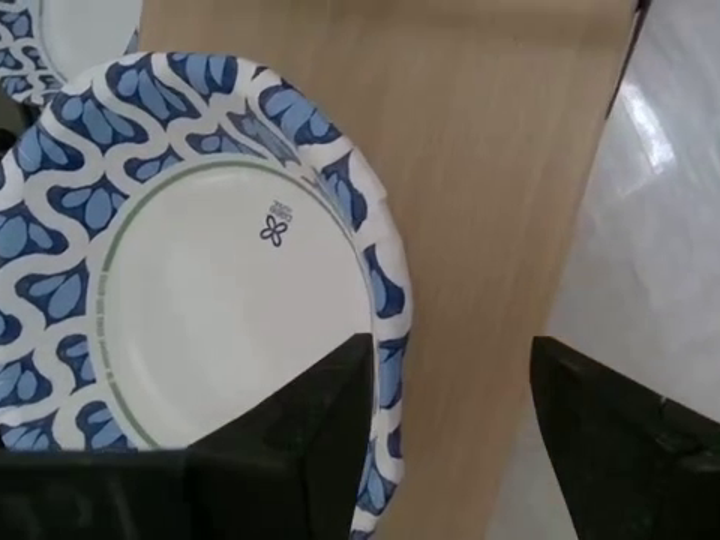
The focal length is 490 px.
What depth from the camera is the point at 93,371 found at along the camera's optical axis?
201 millimetres

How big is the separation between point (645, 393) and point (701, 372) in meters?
0.259

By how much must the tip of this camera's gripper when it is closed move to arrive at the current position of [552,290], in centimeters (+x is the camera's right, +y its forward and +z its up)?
(4.6, 5.5, 1.2)

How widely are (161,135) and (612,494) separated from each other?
0.565 feet

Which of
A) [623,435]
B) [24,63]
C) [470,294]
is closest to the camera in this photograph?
[623,435]

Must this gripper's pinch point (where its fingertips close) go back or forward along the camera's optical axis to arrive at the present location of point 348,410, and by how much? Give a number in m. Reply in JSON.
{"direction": "back", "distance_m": 0.028}

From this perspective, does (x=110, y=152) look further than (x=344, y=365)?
Yes

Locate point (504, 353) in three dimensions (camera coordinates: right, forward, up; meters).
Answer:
(0.052, 0.169, -0.030)

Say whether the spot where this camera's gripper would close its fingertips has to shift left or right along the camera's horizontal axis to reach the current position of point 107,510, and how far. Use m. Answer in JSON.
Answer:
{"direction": "left", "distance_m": 0.039}

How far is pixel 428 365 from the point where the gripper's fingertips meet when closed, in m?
0.075

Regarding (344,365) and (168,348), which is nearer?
(344,365)

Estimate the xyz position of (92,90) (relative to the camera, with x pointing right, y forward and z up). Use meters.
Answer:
(-0.086, 0.165, 0.058)

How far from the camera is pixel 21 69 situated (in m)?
0.400

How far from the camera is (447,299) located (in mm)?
176

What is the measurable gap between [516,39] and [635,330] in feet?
0.672

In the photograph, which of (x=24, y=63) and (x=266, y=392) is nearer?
(x=266, y=392)

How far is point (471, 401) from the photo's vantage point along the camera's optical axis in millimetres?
175

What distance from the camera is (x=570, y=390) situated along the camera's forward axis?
3.12 inches

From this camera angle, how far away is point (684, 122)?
26.9 centimetres

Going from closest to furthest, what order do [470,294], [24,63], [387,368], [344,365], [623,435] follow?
1. [623,435]
2. [344,365]
3. [387,368]
4. [470,294]
5. [24,63]

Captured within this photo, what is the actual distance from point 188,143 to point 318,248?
0.059m

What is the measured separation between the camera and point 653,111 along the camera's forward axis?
27.6cm

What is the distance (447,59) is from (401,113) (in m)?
0.025

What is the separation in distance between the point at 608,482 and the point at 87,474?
0.220ft

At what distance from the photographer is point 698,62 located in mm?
265

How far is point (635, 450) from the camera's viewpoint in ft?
0.200

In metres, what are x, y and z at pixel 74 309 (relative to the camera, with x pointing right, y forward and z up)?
(-0.110, 0.197, -0.015)
